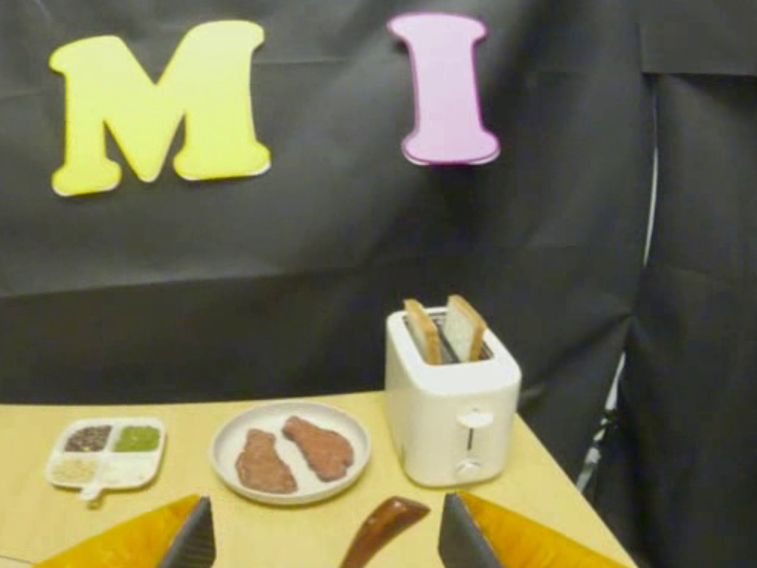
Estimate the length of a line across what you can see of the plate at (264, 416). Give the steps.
Actual size ≈ 20.4 cm
Edge pixels: (211, 454), (370, 454)
Size in the image = 370 − 211 = 159 px
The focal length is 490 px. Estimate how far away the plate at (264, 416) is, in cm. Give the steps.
Distance from the camera = focal length × actual size ÷ size in the image = 490 × 20.4 ÷ 159 = 62.9 cm
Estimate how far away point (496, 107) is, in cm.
73.8
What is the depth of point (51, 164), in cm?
69.3
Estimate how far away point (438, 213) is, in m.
0.799
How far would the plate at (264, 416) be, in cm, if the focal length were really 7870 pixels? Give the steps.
Distance from the camera = focal length × actual size ÷ size in the image = 7870 × 20.4 ÷ 159 = 1009.7 cm
